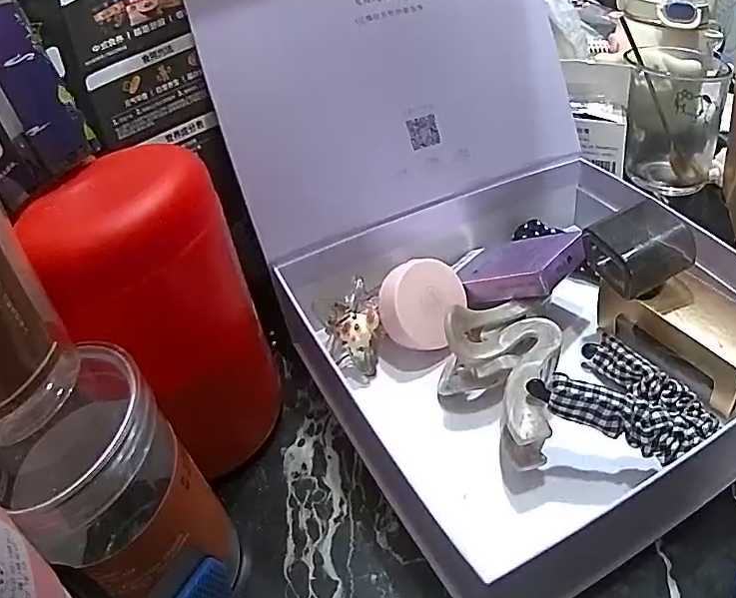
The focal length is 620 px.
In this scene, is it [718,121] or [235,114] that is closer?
[235,114]

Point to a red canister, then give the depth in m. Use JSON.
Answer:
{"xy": [150, 304], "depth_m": 0.238}

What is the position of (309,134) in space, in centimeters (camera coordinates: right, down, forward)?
(-3.5, -9.3, 33.7)

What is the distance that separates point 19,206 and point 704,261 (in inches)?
14.40

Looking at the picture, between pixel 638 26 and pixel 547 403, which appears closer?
pixel 547 403

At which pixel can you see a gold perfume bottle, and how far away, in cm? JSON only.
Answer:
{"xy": [699, 324], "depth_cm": 27.7}

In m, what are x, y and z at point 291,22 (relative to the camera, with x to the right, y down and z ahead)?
(-0.048, -0.157, 0.322)

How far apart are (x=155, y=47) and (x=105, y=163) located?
90mm

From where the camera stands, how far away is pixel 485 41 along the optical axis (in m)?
0.358

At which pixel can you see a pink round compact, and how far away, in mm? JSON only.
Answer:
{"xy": [421, 301], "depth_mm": 329}

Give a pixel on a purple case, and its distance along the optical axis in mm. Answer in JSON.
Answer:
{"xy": [519, 275], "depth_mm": 311}

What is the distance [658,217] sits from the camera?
0.288 metres

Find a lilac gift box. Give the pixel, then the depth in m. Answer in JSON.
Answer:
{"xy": [639, 514], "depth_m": 0.207}

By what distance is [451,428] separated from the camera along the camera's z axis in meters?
0.301

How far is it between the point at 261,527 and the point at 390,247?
0.585ft

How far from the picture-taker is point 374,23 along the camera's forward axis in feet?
1.102

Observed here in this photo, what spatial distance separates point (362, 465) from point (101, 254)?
6.38 inches

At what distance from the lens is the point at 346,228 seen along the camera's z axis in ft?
1.161

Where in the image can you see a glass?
(674,125)

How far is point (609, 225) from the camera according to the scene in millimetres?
296

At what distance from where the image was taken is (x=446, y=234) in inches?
15.03

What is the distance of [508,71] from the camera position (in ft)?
1.201

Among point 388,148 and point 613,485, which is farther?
point 388,148
